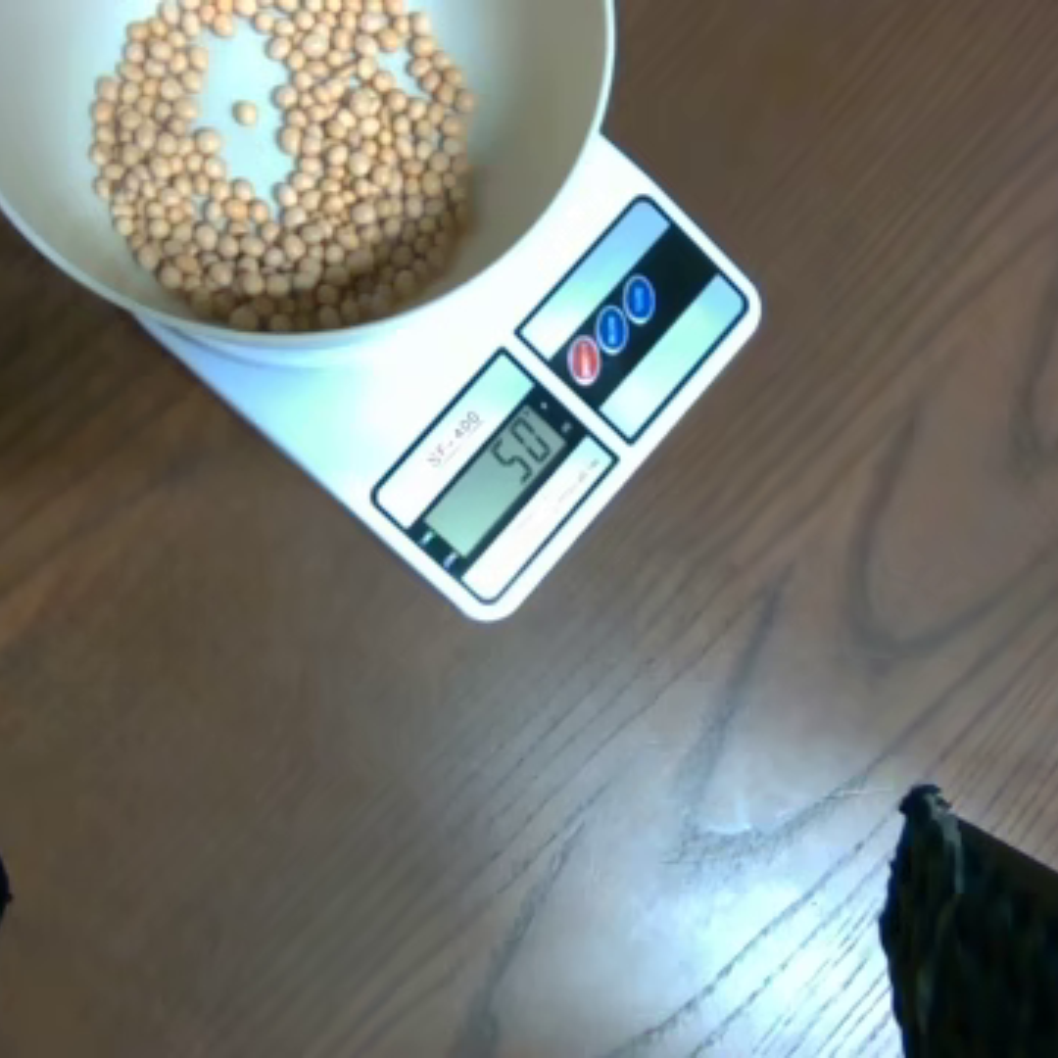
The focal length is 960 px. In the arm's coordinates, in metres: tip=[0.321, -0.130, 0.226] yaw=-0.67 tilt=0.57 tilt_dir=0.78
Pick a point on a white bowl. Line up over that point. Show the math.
White bowl: pixel (22, 48)
Where the gripper would land: (392, 704)
Gap right in the image: about -0.103 m
Gap up in the image: about 0.176 m
Image right, in the arm's axes = (cos(yaw), sin(yaw)) = (cos(-0.67), sin(-0.67)) = (0.784, -0.621)
Image up, in the arm's axes = (-sin(yaw), cos(yaw)) = (0.621, 0.784)
Move = gap right * image right + gap up * image up = -0.103 * (0.784, -0.621) + 0.176 * (0.621, 0.784) = (0.029, 0.202) m
New position = tip + move = (0.321, -0.130) + (0.029, 0.202) = (0.350, 0.072) m
Distance to move = sqrt(0.029^2 + 0.202^2) = 0.204 m
Lined up before moving (within 0.02 m)? 0.204 >= 0.02, so no
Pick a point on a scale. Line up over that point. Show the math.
Scale: pixel (474, 436)
Where the gripper would land: (392, 704)
Gap right in the image: about 0.025 m
Gap up in the image: about 0.089 m
Image right, in the arm's axes = (cos(yaw), sin(yaw)) = (cos(-0.67), sin(-0.67)) = (0.784, -0.621)
Image up, in the arm's axes = (-sin(yaw), cos(yaw)) = (0.621, 0.784)
Move = gap right * image right + gap up * image up = 0.025 * (0.784, -0.621) + 0.089 * (0.621, 0.784) = (0.075, 0.054) m
New position = tip + move = (0.321, -0.130) + (0.075, 0.054) = (0.396, -0.076) m
Distance to move = sqrt(0.075^2 + 0.054^2) = 0.092 m
Lined up before moving (within 0.02 m)? 0.092 >= 0.02, so no
